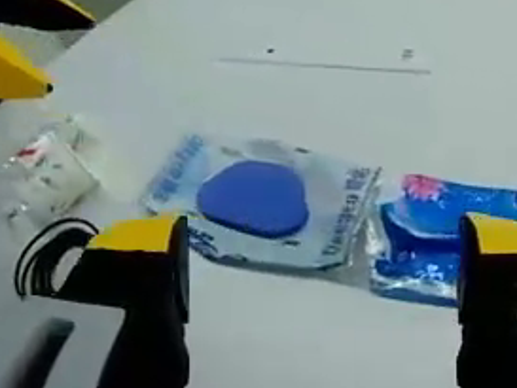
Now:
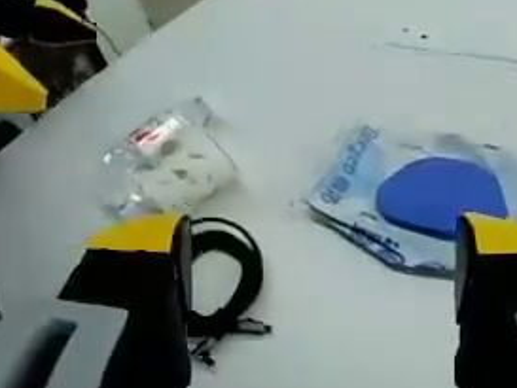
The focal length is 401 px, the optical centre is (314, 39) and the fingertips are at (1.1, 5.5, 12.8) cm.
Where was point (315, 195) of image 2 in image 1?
[148, 197]
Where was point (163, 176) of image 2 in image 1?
[35, 185]
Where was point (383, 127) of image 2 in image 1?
[211, 136]
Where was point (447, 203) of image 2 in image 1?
[258, 202]
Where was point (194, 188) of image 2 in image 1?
[57, 193]
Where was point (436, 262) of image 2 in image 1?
[239, 254]
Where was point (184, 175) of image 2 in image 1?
[49, 182]
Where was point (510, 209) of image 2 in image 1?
[309, 207]
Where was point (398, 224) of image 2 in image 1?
[214, 220]
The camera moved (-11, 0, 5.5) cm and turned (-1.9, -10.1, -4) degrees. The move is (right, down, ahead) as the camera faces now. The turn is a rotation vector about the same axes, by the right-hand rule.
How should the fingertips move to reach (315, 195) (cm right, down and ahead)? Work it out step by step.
Match in image 1: (148, 197)
Lens distortion: too large to triangulate
Depth ≈ 31.7 cm
Right of the camera ≈ 0.0 cm
Down from the camera ≈ 13.1 cm
From the fingertips = (right, down, depth) - fingertips = (0.0, 13.1, 31.7) - (1.1, 5.5, 12.8) = (-1.1, 7.6, 18.9) cm
If I closed now, would that point be between the fingertips? no
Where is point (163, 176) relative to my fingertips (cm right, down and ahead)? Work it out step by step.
Match in image 1: (35, 185)
Lens distortion: too large to triangulate
Depth ≈ 32.6 cm
Right of the camera ≈ -13.6 cm
Down from the camera ≈ 12.4 cm
From the fingertips = (right, down, depth) - fingertips = (-13.6, 12.4, 32.6) - (1.1, 5.5, 12.8) = (-14.7, 6.9, 19.8) cm
If I closed now, would that point be between the fingertips? no
